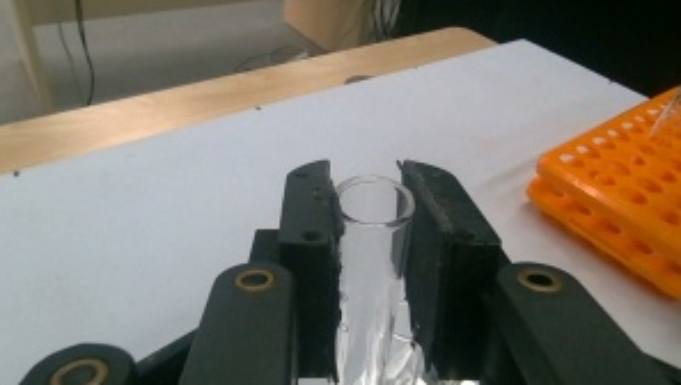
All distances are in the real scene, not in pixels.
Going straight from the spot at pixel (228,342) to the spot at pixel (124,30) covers 229 cm.
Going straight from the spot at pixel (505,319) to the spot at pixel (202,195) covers 30 cm.
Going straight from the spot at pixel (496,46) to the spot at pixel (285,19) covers 189 cm.
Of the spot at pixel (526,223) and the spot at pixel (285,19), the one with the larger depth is the spot at pixel (285,19).
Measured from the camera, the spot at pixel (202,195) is 35 cm away.
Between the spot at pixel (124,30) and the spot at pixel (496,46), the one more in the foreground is the spot at pixel (496,46).
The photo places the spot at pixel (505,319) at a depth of 7 cm.
